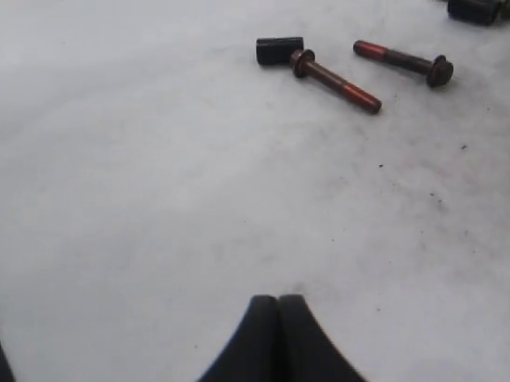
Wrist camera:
how long is the sleeve
I need it in inches.
1.1
i need the depth for the sleeve
I need it in inches.
12.9
